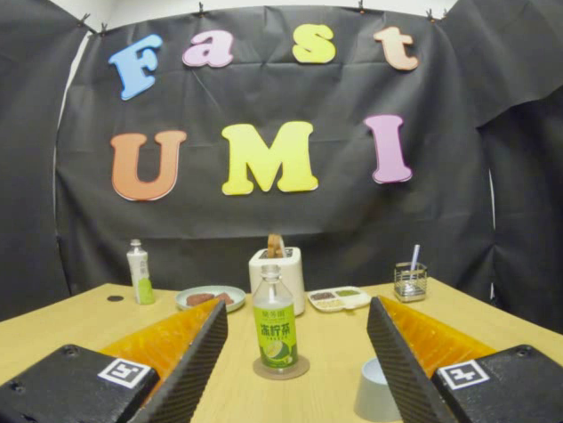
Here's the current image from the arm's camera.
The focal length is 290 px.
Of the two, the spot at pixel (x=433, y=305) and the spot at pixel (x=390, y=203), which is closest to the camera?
spot at pixel (x=433, y=305)

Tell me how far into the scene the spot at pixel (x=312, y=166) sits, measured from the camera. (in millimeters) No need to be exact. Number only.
991

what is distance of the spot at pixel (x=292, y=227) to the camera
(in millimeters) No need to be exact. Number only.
980

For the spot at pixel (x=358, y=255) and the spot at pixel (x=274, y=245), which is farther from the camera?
spot at pixel (x=358, y=255)

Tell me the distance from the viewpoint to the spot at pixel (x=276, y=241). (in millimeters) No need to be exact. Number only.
763

